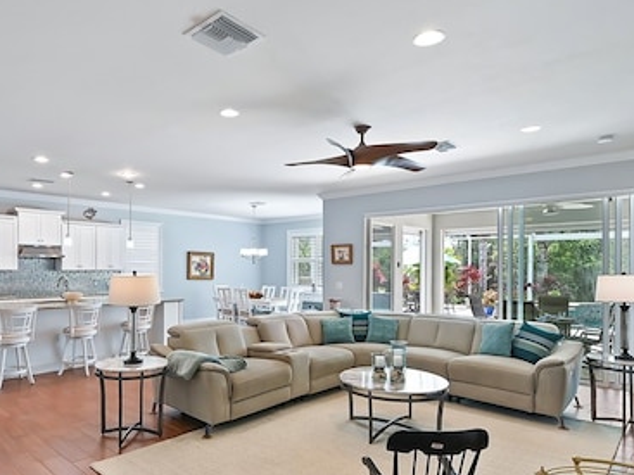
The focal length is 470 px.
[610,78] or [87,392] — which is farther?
[87,392]

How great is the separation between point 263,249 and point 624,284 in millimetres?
7975

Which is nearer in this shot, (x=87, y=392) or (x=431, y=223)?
(x=87, y=392)

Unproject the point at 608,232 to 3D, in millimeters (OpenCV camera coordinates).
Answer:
(3432, -38, 6069)

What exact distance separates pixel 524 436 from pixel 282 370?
2.11m

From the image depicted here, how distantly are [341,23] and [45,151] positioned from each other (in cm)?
395

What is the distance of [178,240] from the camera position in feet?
34.2

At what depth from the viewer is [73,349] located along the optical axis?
592cm

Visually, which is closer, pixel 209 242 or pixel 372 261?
pixel 372 261

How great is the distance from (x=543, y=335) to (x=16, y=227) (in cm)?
765

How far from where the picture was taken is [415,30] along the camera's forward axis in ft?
8.86

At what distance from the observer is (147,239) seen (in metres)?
9.62

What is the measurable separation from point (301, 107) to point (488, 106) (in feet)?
4.89

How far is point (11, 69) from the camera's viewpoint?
292 centimetres

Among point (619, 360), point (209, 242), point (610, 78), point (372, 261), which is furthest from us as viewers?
point (209, 242)

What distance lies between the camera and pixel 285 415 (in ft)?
14.1

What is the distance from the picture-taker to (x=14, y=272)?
24.5 feet

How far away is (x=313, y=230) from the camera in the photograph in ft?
37.6

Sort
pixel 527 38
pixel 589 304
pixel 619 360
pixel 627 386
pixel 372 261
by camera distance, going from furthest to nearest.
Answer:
pixel 372 261, pixel 589 304, pixel 627 386, pixel 619 360, pixel 527 38

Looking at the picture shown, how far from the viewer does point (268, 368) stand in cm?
428

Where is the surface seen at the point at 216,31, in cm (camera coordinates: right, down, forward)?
(-56, -110, 253)

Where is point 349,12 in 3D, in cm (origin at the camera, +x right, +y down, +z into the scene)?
(15, -114, 248)

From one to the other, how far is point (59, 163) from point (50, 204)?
301 cm
